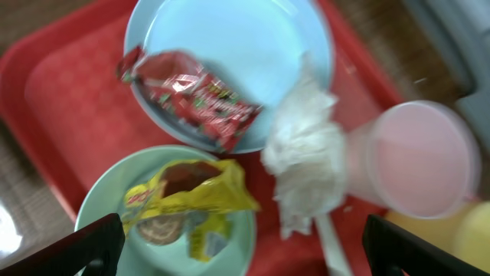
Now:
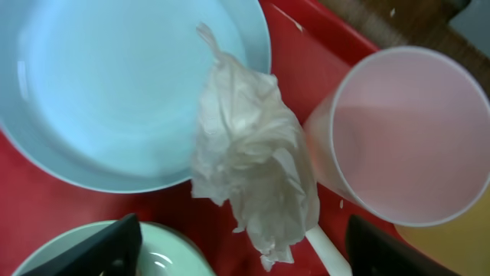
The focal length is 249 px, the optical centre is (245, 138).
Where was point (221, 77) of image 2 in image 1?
[305, 89]
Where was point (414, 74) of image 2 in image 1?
[429, 125]
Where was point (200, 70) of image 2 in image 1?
[271, 78]
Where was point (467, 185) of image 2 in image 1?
[445, 203]
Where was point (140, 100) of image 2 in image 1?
hidden
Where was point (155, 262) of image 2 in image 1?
hidden
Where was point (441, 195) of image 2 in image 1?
[427, 205]
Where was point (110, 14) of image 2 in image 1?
[218, 17]
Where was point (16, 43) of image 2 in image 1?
[149, 18]
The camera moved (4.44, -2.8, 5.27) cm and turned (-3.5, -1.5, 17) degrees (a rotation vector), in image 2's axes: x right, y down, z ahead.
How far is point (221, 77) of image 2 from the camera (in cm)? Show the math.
Match in image 1: (305, 89)
Lens distortion: small
Without the rotation = (305, 89) rotated by (3.5, 1.5, -17) degrees = (293, 56)
Shift in x = 293 − 221 = 72 px
Pixels from centre = 293 − 245 = 48 px
Depth = (focal length × move right − pixels from centre × move ahead) / shift = (249 × 4.44 − 48 × 5.27) / 72 = (1105.56 − 252.96) / 72 = 852.6 / 72 = 11.8 cm
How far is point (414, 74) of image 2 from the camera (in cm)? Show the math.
Match in image 1: (429, 125)
Lens distortion: small
Without the rotation = (429, 125) rotated by (3.5, 1.5, -17) degrees = (427, 53)
Shift in y = 53 − 74 = -21 px
Pixels from centre = 53 − 138 = -85 px
Depth = (focal length × move down − pixels from centre × move ahead) / shift = (249 × (-2.8) − (-85) × 5.27) / (-21) = (-697.2 − (-447.95)) / (-21) = -249.25 / (-21) = 11.9 cm
